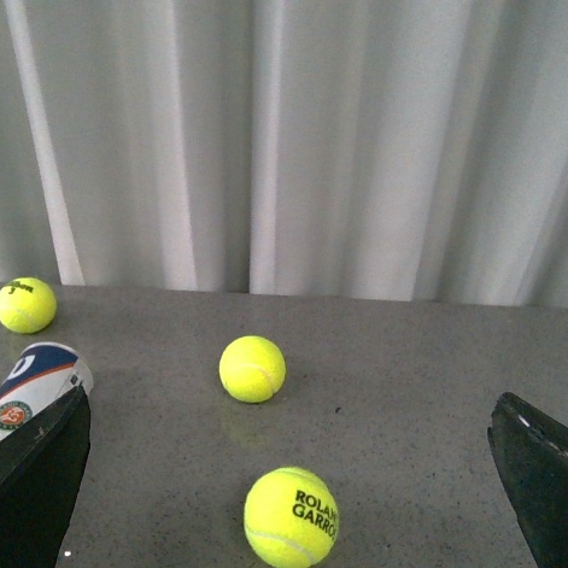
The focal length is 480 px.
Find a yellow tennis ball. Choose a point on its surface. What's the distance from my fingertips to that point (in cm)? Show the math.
Where the fingertips would meet: pixel (280, 403), depth ≈ 10.0 cm
Yellow tennis ball: pixel (292, 513), depth ≈ 31.9 cm
Forward = object depth − fingertip depth = 31.9 − 10.0 = 21.9 cm
Right of the fingertips ≈ 2.5 cm
Down from the fingertips ≈ 12.3 cm
Distance = √(forward² + right² + down²) = √(21.9² + 2.5² + 12.3²) = 25.2 cm
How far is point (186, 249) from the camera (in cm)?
66.3
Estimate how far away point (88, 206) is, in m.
0.65
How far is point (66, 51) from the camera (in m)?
0.54
